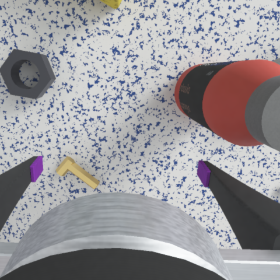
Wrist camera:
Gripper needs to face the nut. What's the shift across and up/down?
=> 3.1 in to the left; 1.9 in up
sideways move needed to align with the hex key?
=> 1.4 in to the left
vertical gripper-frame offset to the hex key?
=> 1.1 in down
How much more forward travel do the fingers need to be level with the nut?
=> 1.8 in
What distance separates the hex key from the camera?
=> 8.5 in
